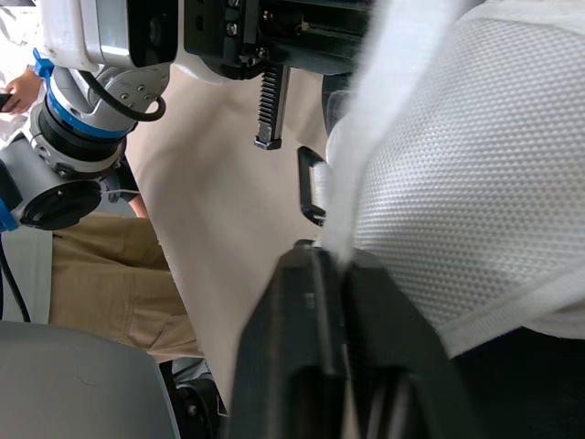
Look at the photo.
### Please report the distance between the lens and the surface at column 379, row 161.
Around 102 millimeters.

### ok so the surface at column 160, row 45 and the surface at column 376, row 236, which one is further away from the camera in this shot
The surface at column 160, row 45.

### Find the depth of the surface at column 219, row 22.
Around 140 millimeters.

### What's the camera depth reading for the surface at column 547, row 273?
Around 72 millimeters.

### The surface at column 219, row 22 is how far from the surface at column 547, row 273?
Around 137 millimeters.

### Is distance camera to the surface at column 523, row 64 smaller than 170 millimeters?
Yep.

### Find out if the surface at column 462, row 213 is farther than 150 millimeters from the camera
Nope.

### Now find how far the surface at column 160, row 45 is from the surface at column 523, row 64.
Around 118 millimeters.

